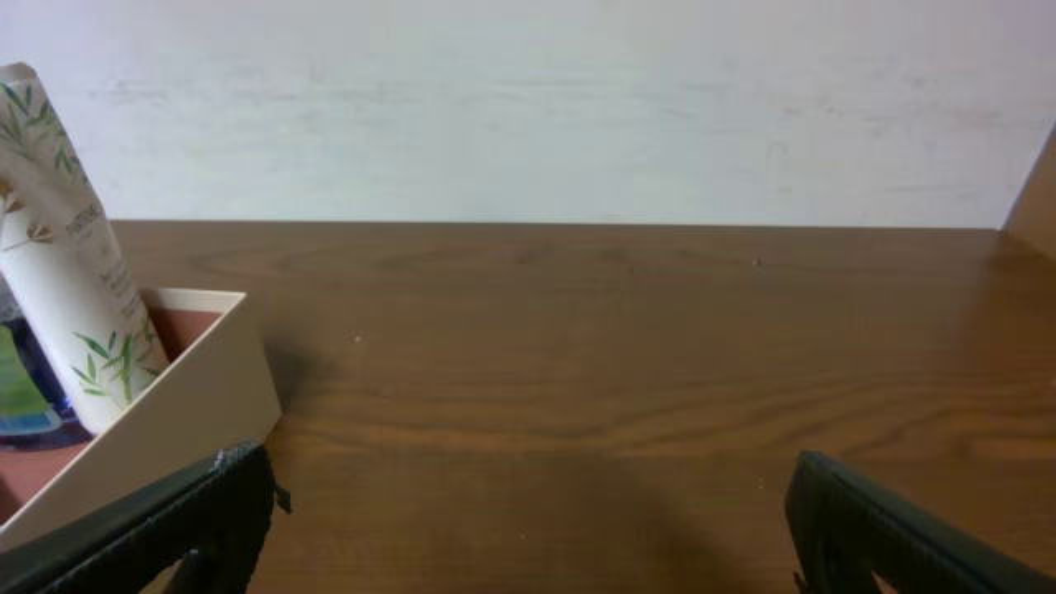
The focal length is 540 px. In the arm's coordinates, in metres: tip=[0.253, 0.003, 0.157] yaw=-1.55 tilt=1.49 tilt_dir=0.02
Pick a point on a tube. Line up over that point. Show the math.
Tube: at (70, 248)
Spot straight below the gripper: below the image
Error right in the image: about -0.216 m
Error up in the image: about 0.163 m
Image right, in the arm's axes = (cos(yaw), sin(yaw)) = (cos(-1.55), sin(-1.55)) = (0.021, -1.000)
Image up, in the arm's axes = (-sin(yaw), cos(yaw)) = (1.000, 0.021)
Move = error right * image right + error up * image up = -0.216 * (0.021, -1.000) + 0.163 * (1.000, 0.021) = (0.158, 0.219) m
Target = tip + move = (0.253, 0.003) + (0.158, 0.219) = (0.411, 0.222) m
Length of the move = sqrt(0.158^2 + 0.219^2) = 0.270 m
Lined up already (within 0.02 m)? 0.270 >= 0.02, so no
